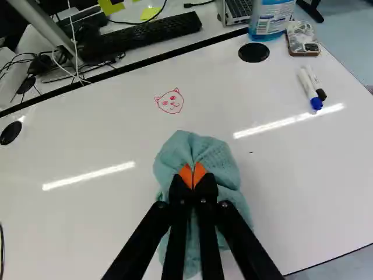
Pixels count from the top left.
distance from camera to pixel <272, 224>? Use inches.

9.7 inches

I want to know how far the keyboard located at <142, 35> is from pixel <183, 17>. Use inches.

6.5 inches

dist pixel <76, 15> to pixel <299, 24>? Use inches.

37.2 inches

